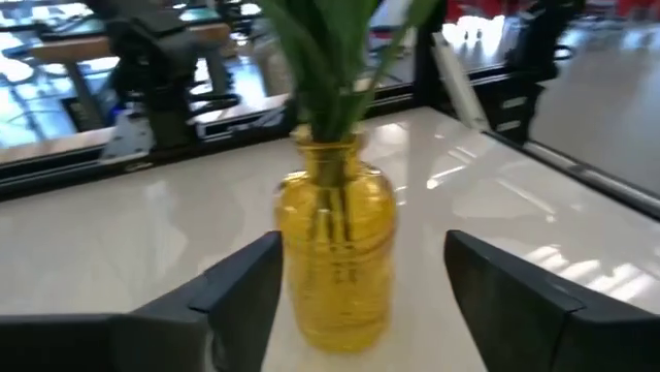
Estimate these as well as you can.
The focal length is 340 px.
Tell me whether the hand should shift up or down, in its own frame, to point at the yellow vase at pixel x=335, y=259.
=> Down.
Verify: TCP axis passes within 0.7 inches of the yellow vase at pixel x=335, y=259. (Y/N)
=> N.
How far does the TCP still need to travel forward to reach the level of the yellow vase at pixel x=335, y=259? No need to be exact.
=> 4 centimetres forward.
